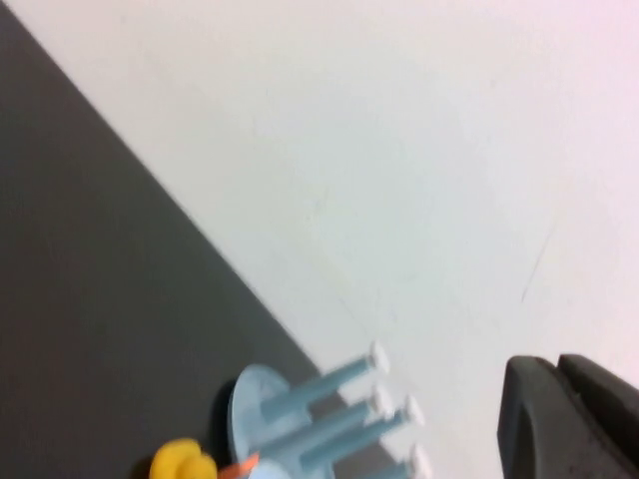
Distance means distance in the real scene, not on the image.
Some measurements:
What distance is there between the spot at pixel <576, 298> and the spot at pixel <105, 32>?
Around 25 inches

which one is more distant the spot at pixel <223, 265> or the spot at pixel <35, 55>
The spot at pixel <223, 265>

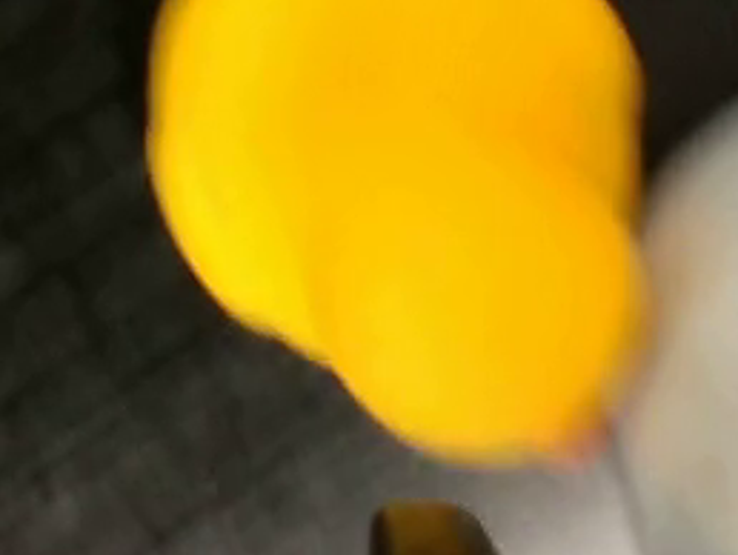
What distance is there between the spot at pixel <224, 98> and the spot at pixel <32, 381>?
Around 2 inches

which one is more distant the spot at pixel <32, 381> or the spot at pixel <576, 158>
The spot at pixel <32, 381>

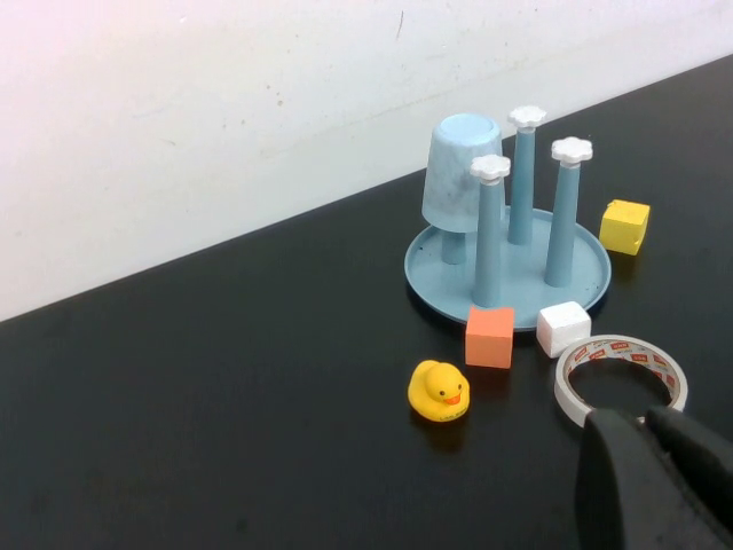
What distance is there between the spot at pixel <631, 350> and the spot at pixel <649, 224>?
Around 9 inches

